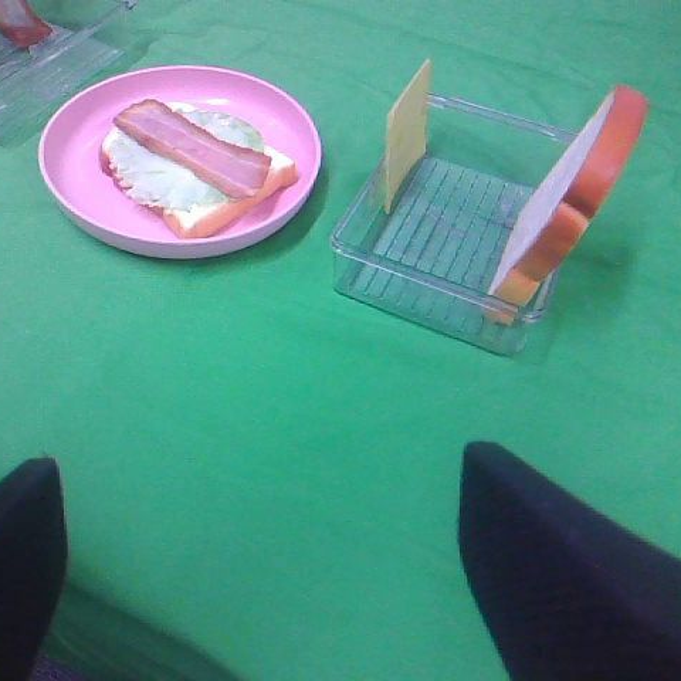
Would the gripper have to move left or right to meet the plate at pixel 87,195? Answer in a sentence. The lateral correction needed for the plate at pixel 87,195 is to the left.
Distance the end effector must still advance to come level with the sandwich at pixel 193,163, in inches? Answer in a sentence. The approach depth from the fingertips to the sandwich at pixel 193,163 is about 16.0 inches.
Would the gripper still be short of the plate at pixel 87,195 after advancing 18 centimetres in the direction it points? Yes
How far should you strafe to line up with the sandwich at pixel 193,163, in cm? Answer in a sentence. Measured sideways from the fingers, the position of the sandwich at pixel 193,163 is 3.3 centimetres left.
